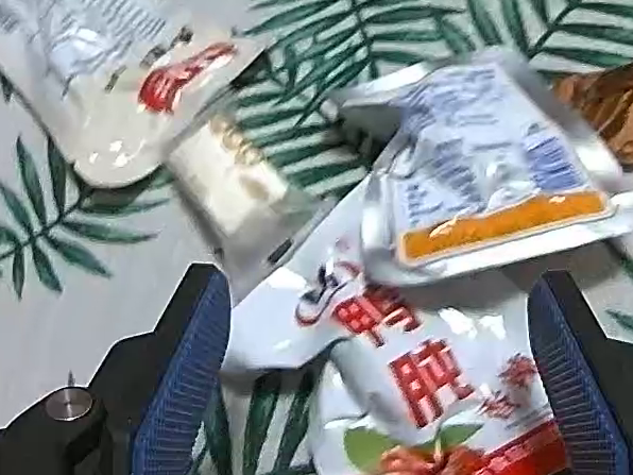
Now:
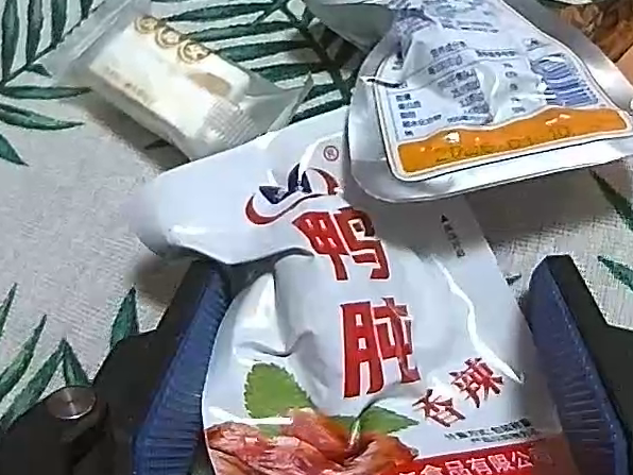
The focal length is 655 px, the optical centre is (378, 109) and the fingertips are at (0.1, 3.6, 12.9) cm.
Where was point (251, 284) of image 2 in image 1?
[320, 374]
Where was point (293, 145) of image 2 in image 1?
[321, 244]
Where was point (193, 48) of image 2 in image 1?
[250, 152]
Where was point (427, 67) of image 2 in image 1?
[432, 161]
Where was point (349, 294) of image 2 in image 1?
[392, 352]
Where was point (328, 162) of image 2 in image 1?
[345, 252]
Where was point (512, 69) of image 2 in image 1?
[504, 161]
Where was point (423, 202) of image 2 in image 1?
[423, 283]
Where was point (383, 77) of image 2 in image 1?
[397, 169]
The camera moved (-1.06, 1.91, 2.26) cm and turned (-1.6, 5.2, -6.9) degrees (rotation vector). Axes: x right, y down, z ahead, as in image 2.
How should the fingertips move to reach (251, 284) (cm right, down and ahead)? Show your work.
Match in image 1: (320, 374)
Lens distortion: too large to triangulate
Depth: about 11.4 cm
Right of the camera: about -2.3 cm
Down from the camera: about 3.2 cm
From the fingertips = (right, down, depth) - fingertips = (-2.3, 3.2, 11.4) - (0.1, 3.6, 12.9) = (-2.4, -0.4, -1.5) cm
Between the fingers? maybe
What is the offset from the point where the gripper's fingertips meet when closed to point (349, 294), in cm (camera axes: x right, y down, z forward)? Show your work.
Match in image 1: (392, 352)
Lens distortion: too large to triangulate
Depth: about 11.1 cm
Right of the camera = (x - centre x) * depth / focal length = (349 - 378) * 11.1 / 655 = -0.5 cm
Down from the camera = (y - centre y) * depth / focal length = (294 - 109) * 11.1 / 655 = 3.1 cm
From the fingertips = (right, down, depth) - fingertips = (-0.5, 3.1, 11.1) - (0.1, 3.6, 12.9) = (-0.6, -0.5, -1.8) cm
Between the fingers? yes
